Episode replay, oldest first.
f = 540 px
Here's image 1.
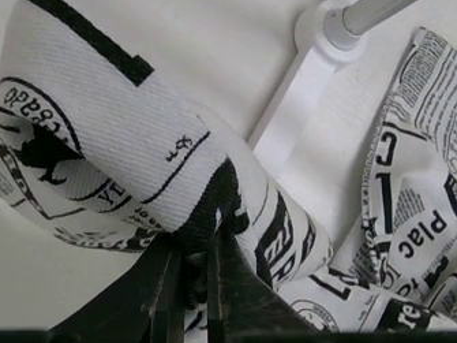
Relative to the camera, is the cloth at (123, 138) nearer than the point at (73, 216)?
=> yes
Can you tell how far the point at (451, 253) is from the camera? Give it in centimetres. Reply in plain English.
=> It's roughly 48 cm from the lens.
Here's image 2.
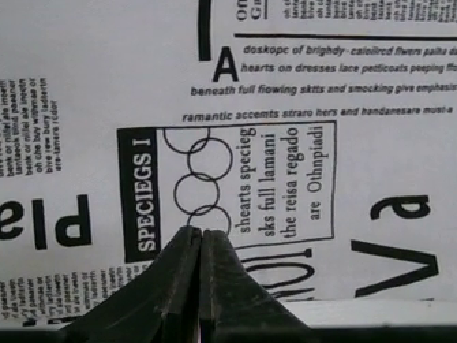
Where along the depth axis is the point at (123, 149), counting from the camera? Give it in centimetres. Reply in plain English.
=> 22 cm, roughly.
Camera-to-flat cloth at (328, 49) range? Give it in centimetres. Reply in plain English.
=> It's roughly 24 cm from the lens.
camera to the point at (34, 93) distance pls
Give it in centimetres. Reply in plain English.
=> It's 21 cm away.
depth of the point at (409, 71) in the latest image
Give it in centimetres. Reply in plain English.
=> I'd say 25 cm.
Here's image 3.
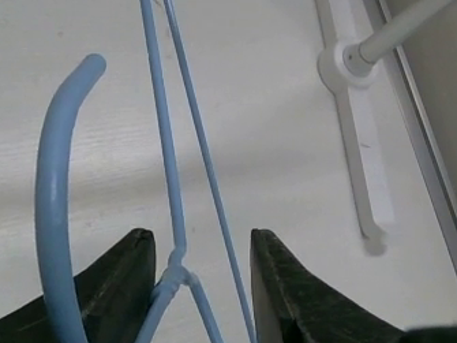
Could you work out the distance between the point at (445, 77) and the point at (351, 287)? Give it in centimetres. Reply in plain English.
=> It comes to 29 cm.
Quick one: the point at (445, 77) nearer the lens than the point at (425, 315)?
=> no
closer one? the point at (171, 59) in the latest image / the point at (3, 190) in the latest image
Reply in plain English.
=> The point at (3, 190) in the latest image is the nearer one.
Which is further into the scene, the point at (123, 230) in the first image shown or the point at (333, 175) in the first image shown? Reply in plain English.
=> The point at (333, 175) in the first image shown is the farther one.
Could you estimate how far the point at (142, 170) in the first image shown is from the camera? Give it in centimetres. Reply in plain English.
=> 12 cm from the camera.
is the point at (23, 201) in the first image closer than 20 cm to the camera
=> yes
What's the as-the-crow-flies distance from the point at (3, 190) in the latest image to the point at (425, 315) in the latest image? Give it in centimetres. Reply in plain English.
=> It comes to 41 cm.
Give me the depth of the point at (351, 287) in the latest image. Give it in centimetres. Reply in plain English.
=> It's about 49 cm away.
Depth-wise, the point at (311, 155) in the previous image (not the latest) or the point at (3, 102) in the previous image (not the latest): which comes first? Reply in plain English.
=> The point at (3, 102) in the previous image (not the latest), it seems.
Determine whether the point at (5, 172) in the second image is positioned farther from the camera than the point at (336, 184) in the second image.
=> no
